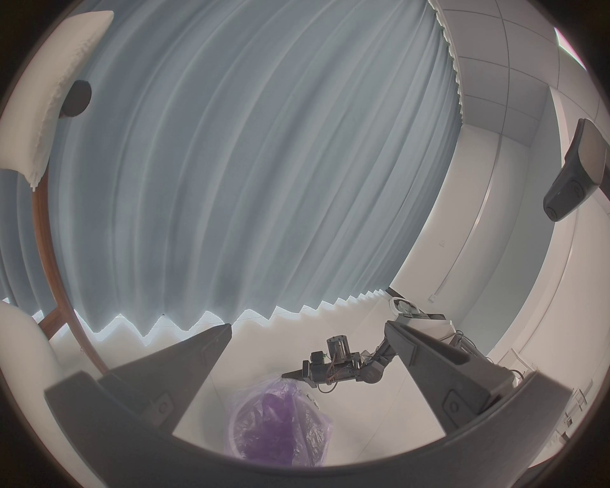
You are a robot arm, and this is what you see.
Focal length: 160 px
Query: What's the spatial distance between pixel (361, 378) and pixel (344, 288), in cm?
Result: As the crow flies, pixel (361, 378) to pixel (344, 288) is 96.9 centimeters.
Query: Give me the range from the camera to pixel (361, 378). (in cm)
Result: The z-distance from the camera to pixel (361, 378) is 32.7 centimeters.
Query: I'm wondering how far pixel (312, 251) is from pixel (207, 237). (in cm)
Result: The segment joining pixel (207, 237) and pixel (312, 251) has a length of 50.9 centimeters.
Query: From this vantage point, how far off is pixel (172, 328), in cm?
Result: The image puts pixel (172, 328) at a depth of 53.1 centimeters.
